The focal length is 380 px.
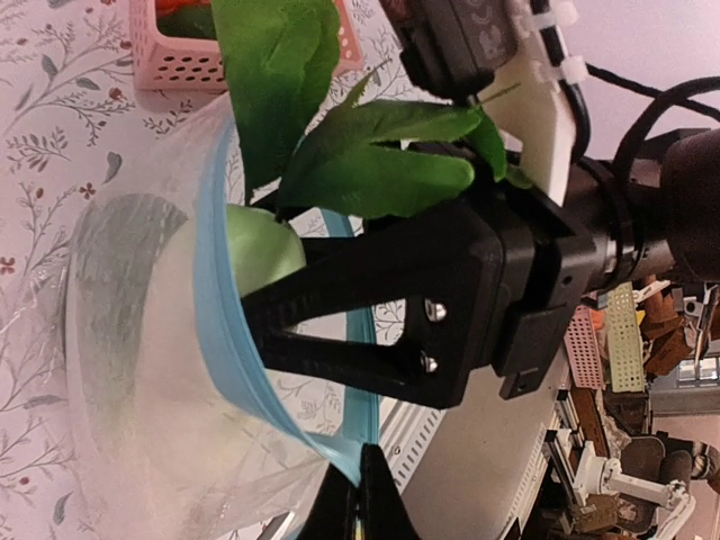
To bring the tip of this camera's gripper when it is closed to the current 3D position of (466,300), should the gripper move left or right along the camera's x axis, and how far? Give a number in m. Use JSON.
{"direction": "right", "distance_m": 0.026}

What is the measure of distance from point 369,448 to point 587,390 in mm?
1269

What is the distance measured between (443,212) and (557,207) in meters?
0.034

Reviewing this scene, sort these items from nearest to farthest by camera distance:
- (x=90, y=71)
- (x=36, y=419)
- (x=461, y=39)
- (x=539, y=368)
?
(x=461, y=39)
(x=539, y=368)
(x=36, y=419)
(x=90, y=71)

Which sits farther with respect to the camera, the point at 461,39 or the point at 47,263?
the point at 47,263

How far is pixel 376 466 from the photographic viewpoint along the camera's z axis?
7.9cm

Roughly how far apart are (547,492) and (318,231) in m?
0.972

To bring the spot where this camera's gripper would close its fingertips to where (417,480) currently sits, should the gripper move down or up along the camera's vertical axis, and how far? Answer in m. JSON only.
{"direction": "down", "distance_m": 0.218}

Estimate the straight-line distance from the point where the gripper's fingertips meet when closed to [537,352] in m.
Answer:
0.059

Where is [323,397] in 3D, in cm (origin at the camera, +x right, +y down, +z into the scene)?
(-3.2, 12.7, 35.3)

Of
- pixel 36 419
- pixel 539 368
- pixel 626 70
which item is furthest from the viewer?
pixel 626 70

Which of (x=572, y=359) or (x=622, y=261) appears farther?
(x=572, y=359)

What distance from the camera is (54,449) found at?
0.623ft

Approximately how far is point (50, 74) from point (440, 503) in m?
0.645

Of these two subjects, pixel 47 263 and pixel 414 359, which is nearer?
pixel 414 359

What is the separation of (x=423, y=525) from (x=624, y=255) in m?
0.461

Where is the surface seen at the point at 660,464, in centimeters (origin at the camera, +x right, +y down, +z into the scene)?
(126.3, 82.5, 109.3)

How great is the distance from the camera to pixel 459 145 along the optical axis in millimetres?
124

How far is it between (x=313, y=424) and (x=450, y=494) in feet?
0.903

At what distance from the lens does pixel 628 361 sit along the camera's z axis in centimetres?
74.3

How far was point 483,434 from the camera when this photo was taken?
535mm

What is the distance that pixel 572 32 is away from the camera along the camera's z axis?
51.2cm

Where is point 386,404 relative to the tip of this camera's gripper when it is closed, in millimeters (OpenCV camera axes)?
(33, 102, 312)

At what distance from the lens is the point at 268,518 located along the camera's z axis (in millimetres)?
277

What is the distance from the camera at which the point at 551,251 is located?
0.087m

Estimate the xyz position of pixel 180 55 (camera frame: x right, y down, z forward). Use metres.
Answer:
(-0.128, -0.152, 0.230)

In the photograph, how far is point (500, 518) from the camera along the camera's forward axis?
555 millimetres
